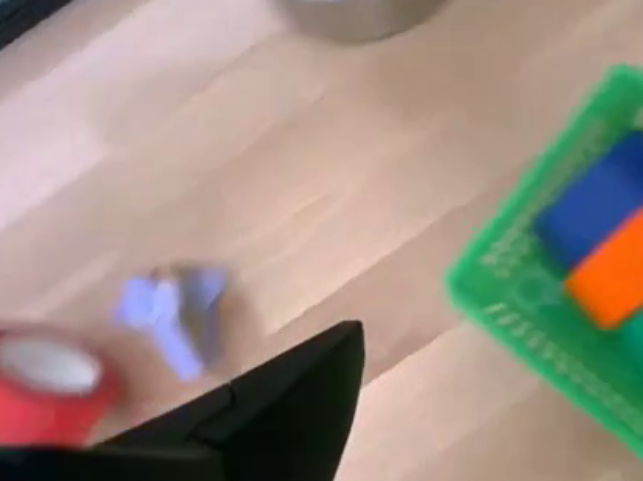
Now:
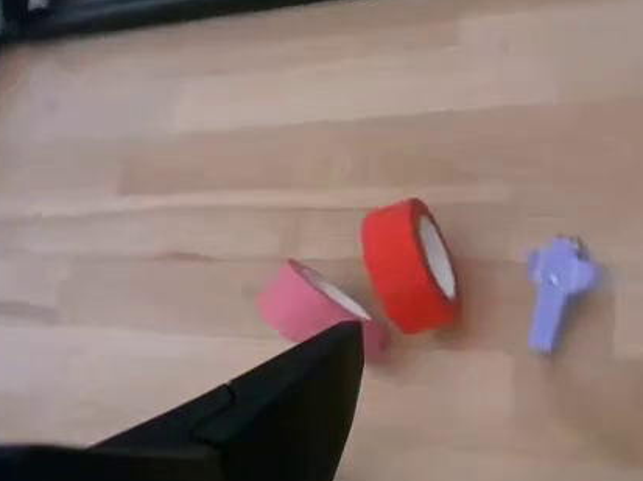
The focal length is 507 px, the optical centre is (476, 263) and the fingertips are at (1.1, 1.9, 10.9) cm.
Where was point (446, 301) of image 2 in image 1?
[78, 397]
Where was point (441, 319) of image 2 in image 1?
[95, 411]
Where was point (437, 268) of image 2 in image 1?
[52, 375]
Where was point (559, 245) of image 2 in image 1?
[134, 287]
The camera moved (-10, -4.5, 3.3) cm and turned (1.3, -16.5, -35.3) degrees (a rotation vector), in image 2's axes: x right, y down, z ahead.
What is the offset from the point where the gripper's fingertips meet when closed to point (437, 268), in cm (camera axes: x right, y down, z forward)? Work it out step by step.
In image 1: (52, 375)
Lens distortion: small
Without the rotation = (52, 375) rotated by (-1.3, 16.5, 35.3) degrees = (258, 184)
Parallax in x = 258 - 437 = -179 px
Pixels from centre = 258 - 476 = -218 px
Depth = (focal length × move right - pixels from centre × move ahead) / parallax = (507 × (-10) - (-218) × 3.3) / (-179) = (-5070 - (-719.4)) / (-179) = -4350.6 / (-179) = 24.3 cm
Right of the camera = (x - centre x) × depth / focal length = (437 - 476) × 24.3 / 507 = -1.9 cm
Down from the camera = (y - centre y) × depth / focal length = (268 - 263) × 24.3 / 507 = 0.2 cm
Offset = (right, down, depth) - fingertips = (-1.9, 0.2, 24.3) - (1.1, 1.9, 10.9) = (-3.0, -1.7, 13.4) cm
Would the fingertips close on that exact spot? no
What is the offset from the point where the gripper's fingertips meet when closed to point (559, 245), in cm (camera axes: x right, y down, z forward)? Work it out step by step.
In image 1: (134, 287)
Lens distortion: small
Without the rotation = (134, 287) rotated by (-1.3, 16.5, 35.3) degrees = (347, 158)
Parallax in x = 347 - 559 = -212 px
Pixels from centre = 347 - 476 = -129 px
Depth = (focal length × move right - pixels from centre × move ahead) / parallax = (507 × (-10) - (-129) × 3.3) / (-212) = (-5070 - (-425.7)) / (-212) = -4644.3 / (-212) = 21.9 cm
Right of the camera = (x - centre x) × depth / focal length = (559 - 476) × 21.9 / 507 = 3.6 cm
Down from the camera = (y - centre y) × depth / focal length = (245 - 263) × 21.9 / 507 = -0.8 cm
Offset = (right, down, depth) - fingertips = (3.6, -0.8, 21.9) - (1.1, 1.9, 10.9) = (2.5, -2.7, 11.0) cm
Would the fingertips close on that exact spot? no
